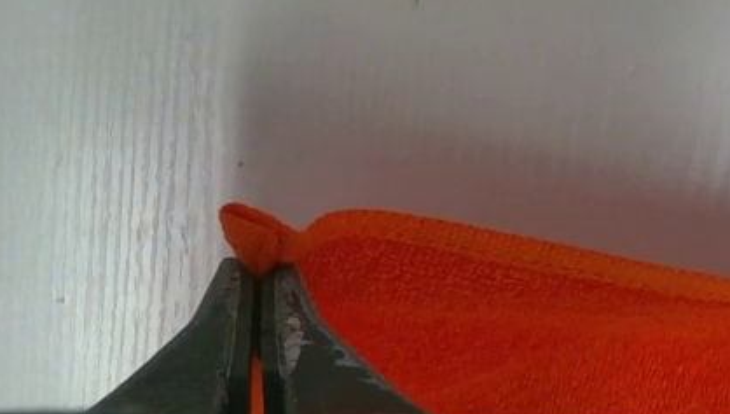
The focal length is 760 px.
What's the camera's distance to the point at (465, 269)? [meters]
0.181
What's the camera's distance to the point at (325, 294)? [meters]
0.176
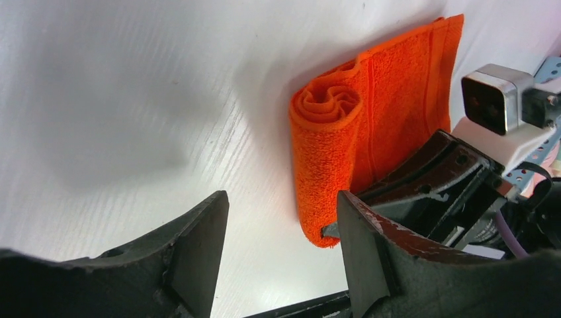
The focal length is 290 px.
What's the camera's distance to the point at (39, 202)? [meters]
0.118
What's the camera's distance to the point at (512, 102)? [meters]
0.194
